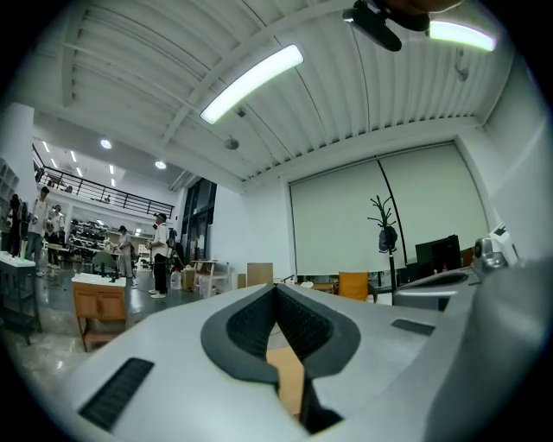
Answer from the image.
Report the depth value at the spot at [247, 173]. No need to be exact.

9 feet.

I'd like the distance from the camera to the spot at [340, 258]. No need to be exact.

6 feet, roughly.

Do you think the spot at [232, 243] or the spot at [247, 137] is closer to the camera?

The spot at [247, 137], it seems.

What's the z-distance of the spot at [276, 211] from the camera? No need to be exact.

I'd estimate 8 feet.

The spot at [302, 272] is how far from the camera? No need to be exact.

Somewhere near 7 feet.

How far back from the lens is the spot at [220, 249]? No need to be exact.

Approximately 11 feet.

